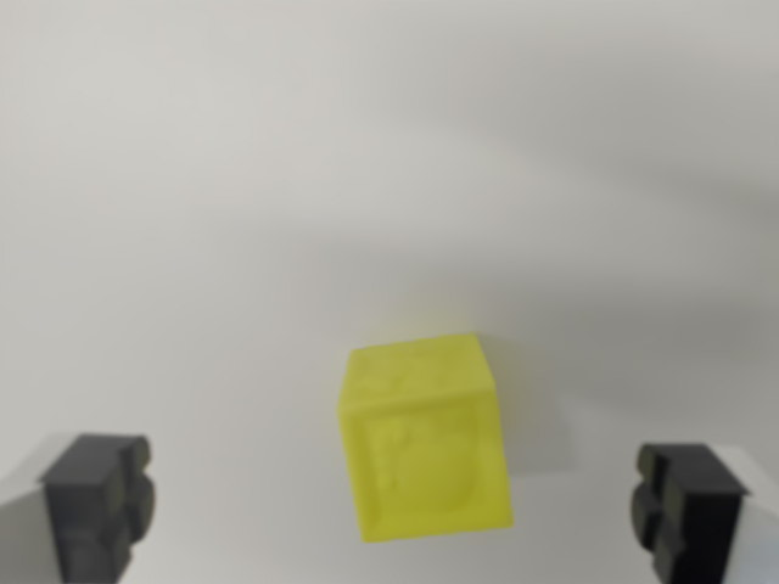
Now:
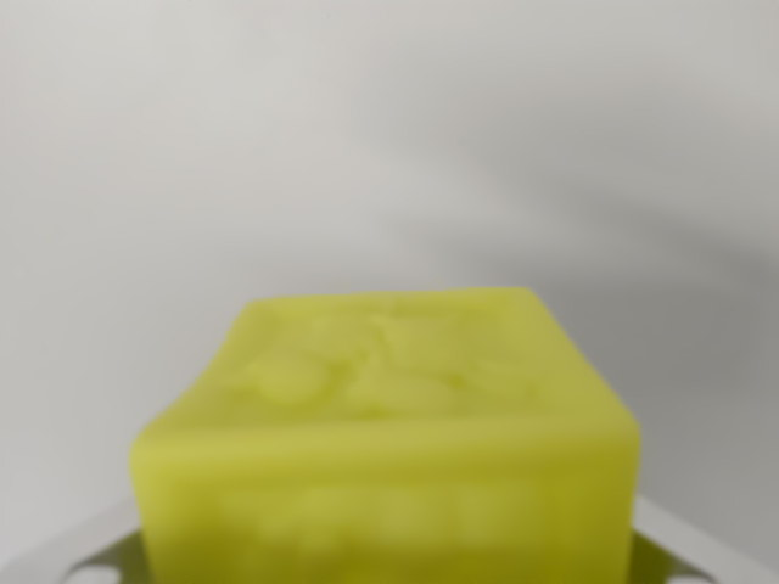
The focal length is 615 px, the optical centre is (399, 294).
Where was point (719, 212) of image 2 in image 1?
[717, 313]
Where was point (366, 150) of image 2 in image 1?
[384, 297]
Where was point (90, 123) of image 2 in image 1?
[138, 305]
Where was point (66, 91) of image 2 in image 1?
[114, 282]
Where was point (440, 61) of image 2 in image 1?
[440, 215]
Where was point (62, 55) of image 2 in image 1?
[108, 252]
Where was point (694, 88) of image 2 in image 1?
[677, 209]
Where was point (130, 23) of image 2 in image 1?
[164, 219]
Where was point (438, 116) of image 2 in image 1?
[445, 261]
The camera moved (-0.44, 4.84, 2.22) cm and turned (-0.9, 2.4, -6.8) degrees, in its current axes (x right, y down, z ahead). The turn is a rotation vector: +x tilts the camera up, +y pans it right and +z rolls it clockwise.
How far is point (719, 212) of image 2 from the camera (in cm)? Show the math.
Match in image 1: (717, 313)
Lens distortion: small
With the camera's turn undone = (717, 313) rotated by (0.9, -2.4, 6.8) degrees = (681, 338)
Parallax in y = 338 - 212 = 126 px
Pixels from centre = 338 - 294 = 44 px
Depth = (focal length * move down - pixels from centre * move ahead) / parallax = (615 * 4.84 - 44 * 2.22) / 126 = (2976.6 - 97.68) / 126 = 2878.92 / 126 = 22.8 cm
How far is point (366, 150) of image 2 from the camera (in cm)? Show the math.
Match in image 1: (384, 297)
Lens distortion: small
With the camera's turn undone = (384, 297) rotated by (0.9, -2.4, 6.8) degrees = (359, 284)
Parallax in y = 284 - 150 = 134 px
Pixels from centre = 284 - 294 = -10 px
Depth = (focal length * move down - pixels from centre * move ahead) / parallax = (615 * 4.84 - (-10) * 2.22) / 134 = (2976.6 - (-22.2)) / 134 = 2998.8 / 134 = 22.4 cm
